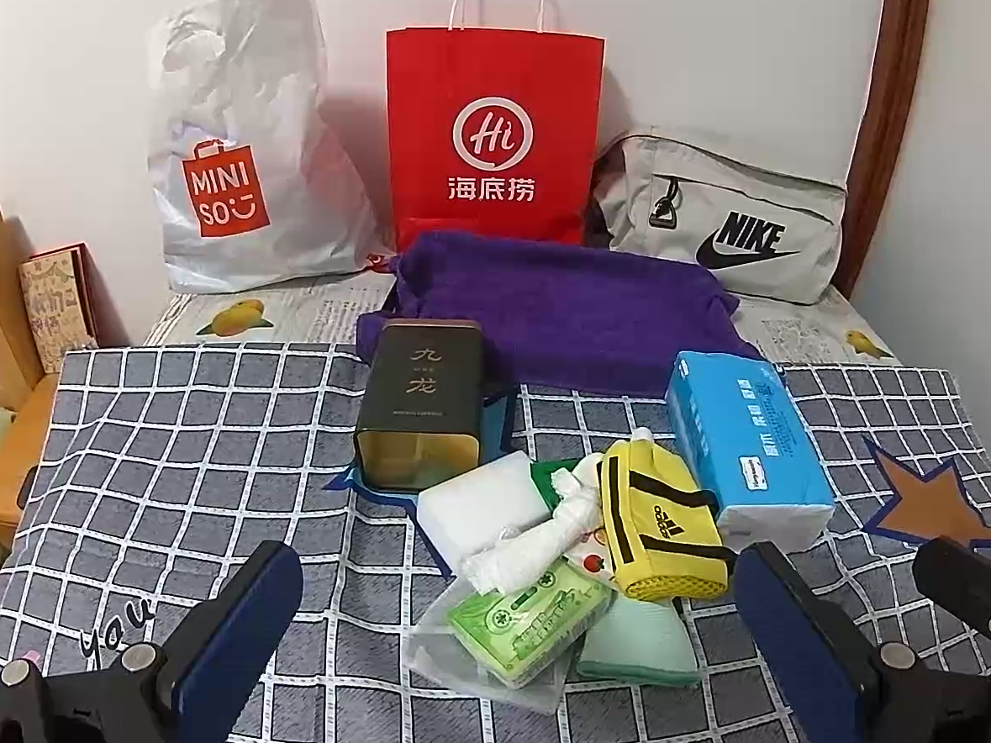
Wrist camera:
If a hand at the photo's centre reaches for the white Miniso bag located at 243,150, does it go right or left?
left

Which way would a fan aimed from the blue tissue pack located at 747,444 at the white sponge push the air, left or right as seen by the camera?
left

